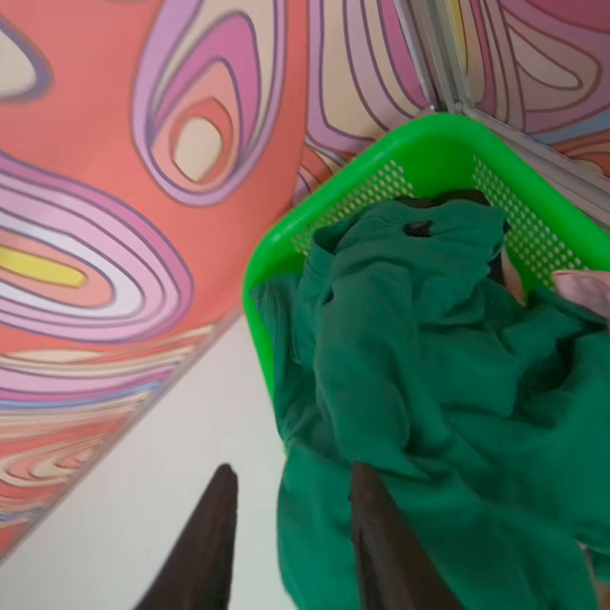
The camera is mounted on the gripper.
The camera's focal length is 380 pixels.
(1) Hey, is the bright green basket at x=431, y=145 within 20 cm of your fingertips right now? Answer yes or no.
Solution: no
